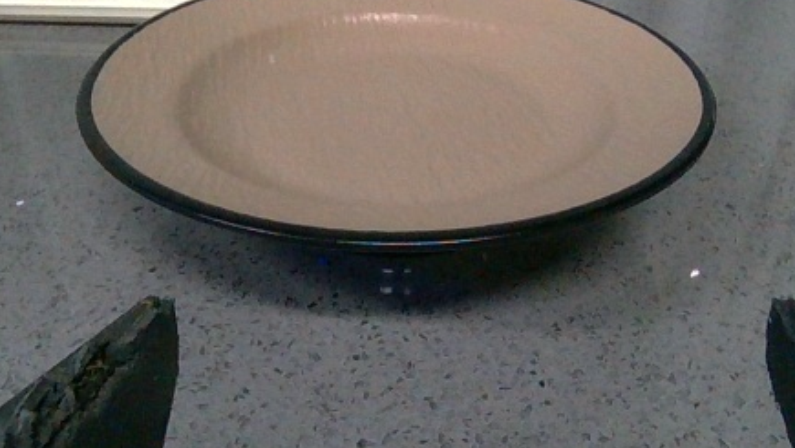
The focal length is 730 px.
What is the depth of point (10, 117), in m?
0.334
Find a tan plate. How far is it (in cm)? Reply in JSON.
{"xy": [357, 110], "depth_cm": 30.0}
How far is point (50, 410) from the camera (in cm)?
7.5
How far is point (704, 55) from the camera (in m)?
0.415
